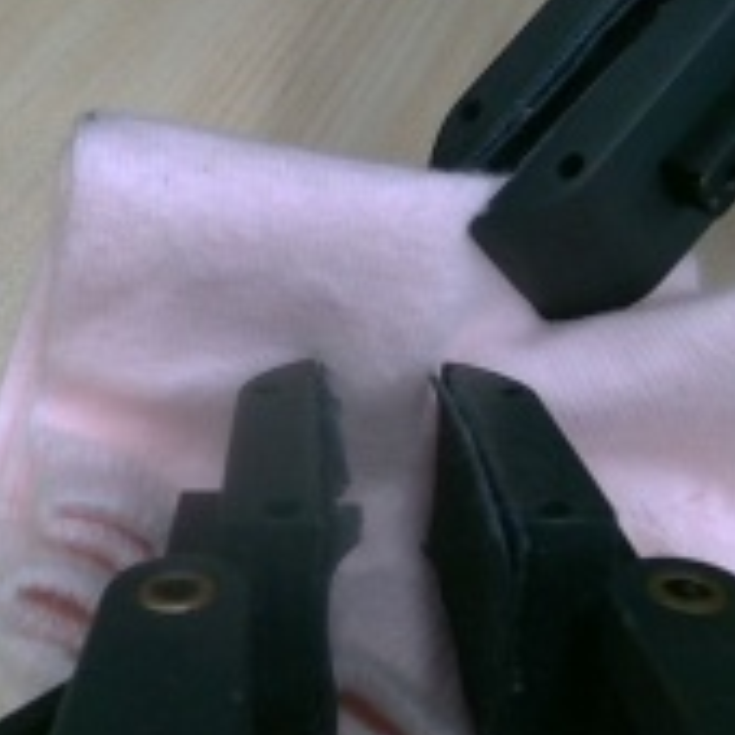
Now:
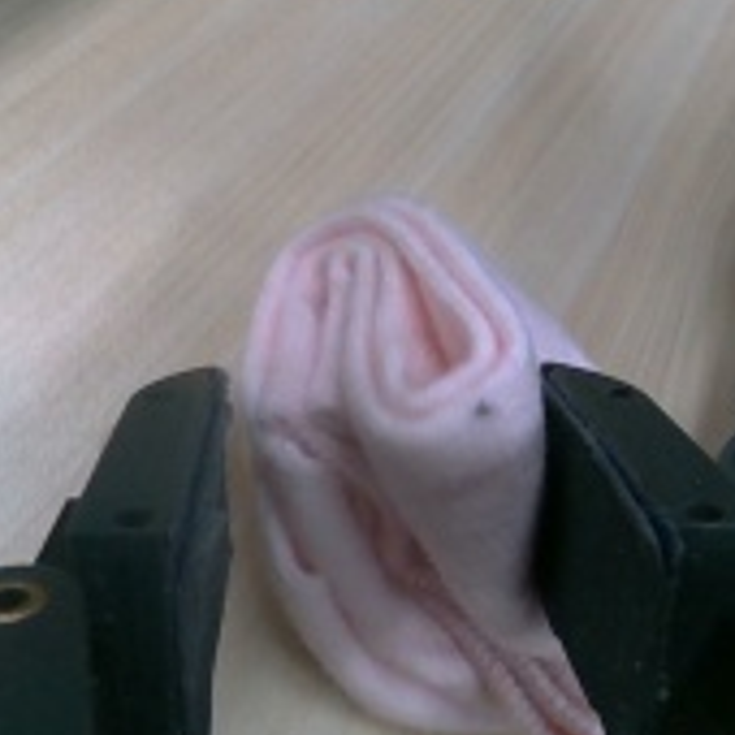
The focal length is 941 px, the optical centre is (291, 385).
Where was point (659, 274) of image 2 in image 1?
hidden
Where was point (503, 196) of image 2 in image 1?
hidden
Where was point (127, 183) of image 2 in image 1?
out of view
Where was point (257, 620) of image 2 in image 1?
out of view
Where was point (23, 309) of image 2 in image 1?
out of view
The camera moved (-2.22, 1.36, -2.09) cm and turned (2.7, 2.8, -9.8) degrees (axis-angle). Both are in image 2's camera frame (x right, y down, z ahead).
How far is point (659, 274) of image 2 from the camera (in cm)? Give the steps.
Same point in image 1: hidden, so can't triangulate
Depth ≈ 17.8 cm
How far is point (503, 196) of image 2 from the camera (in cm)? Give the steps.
Same point in image 1: hidden, so can't triangulate
Depth ≈ 17.0 cm
